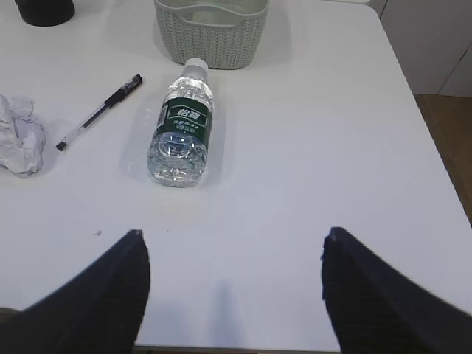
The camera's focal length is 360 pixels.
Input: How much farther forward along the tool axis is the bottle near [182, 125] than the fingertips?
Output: 25.7 centimetres
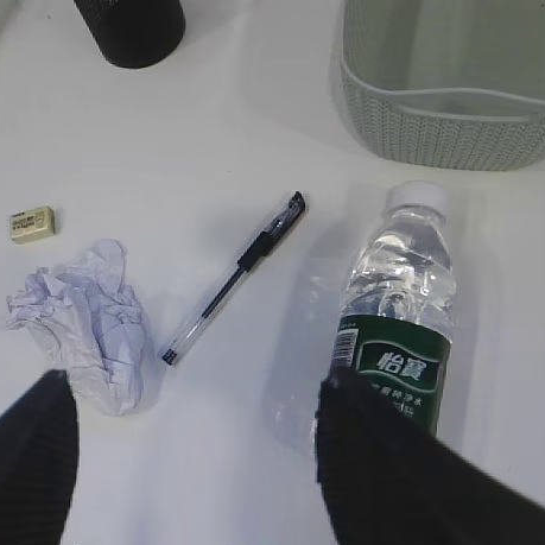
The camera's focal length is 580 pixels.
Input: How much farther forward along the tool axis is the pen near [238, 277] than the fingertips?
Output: 26.0 centimetres
